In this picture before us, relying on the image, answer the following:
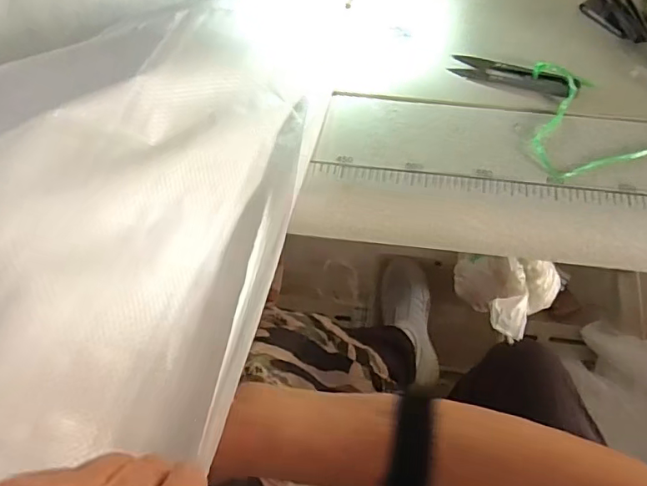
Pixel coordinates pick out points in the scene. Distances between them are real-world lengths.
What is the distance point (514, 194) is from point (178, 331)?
0.230 meters

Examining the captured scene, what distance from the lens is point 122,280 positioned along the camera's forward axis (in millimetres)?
281

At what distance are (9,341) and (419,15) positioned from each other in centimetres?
36.7

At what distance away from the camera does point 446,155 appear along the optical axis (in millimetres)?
360

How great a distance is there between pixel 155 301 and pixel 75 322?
4.0 centimetres

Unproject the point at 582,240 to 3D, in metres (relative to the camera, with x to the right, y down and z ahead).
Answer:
(0.178, -0.001, 0.337)

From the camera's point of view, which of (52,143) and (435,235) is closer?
(52,143)

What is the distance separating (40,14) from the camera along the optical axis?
423 mm

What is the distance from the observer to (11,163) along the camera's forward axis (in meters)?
0.272

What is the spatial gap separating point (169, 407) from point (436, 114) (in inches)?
10.36

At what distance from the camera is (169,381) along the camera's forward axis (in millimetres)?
285

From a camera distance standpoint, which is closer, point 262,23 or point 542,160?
point 542,160

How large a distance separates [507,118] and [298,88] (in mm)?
157

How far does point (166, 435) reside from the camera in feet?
0.908

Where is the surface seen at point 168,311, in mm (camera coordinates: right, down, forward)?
(-83, 37, 293)

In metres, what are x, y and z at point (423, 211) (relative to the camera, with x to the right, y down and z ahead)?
(0.070, -0.022, 0.355)

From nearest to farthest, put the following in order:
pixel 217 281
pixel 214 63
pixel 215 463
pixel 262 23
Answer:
1. pixel 215 463
2. pixel 217 281
3. pixel 214 63
4. pixel 262 23

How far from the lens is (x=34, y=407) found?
0.245m

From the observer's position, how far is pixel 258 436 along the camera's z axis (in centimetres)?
26.9

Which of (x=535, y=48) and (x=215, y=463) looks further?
(x=535, y=48)

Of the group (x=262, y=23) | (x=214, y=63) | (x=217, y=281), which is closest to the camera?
(x=217, y=281)

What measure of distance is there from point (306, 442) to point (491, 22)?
0.357m

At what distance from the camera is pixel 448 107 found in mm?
383
